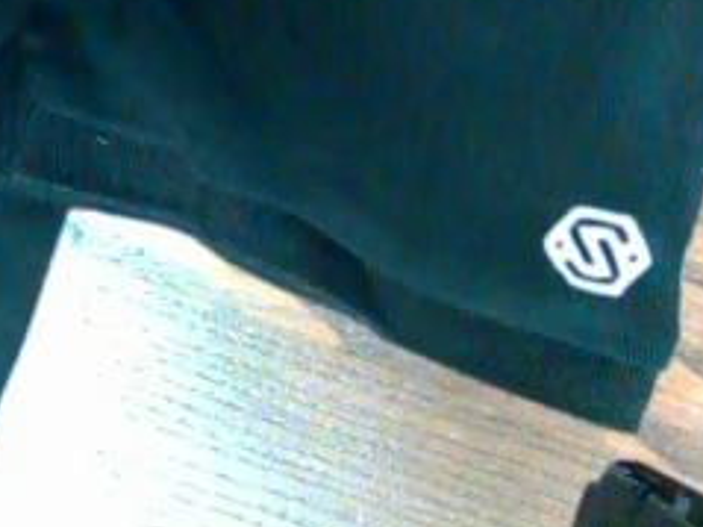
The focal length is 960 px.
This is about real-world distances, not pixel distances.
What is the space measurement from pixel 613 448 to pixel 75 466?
0.116 m

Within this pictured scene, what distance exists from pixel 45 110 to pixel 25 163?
0.011m

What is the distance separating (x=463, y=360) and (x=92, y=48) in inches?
3.78

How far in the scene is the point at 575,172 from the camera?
0.199 m

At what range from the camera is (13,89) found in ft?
0.530

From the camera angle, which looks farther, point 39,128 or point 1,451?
point 1,451

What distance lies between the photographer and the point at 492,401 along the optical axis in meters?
0.218

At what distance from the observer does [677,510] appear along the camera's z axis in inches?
3.65

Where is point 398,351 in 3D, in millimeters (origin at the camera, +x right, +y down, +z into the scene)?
(9, 18, 210)

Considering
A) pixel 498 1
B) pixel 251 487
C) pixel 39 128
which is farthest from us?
pixel 251 487

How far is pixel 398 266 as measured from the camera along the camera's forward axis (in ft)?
0.626

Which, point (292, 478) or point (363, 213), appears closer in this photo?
point (363, 213)

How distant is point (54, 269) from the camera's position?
0.189 metres

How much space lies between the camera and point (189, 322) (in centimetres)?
19.8

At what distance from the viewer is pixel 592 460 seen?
226mm

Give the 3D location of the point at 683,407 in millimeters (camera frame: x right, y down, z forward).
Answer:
(68, 30, 227)

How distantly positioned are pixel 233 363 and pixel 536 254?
0.210ft

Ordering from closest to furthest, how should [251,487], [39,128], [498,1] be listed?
1. [39,128]
2. [498,1]
3. [251,487]

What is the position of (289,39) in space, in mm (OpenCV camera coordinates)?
(-12, -41, 177)

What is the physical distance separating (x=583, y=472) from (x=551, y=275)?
5.1 centimetres

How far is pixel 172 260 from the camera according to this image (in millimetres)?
194

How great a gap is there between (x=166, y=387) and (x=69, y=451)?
0.025 metres

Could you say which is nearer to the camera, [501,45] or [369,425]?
[501,45]
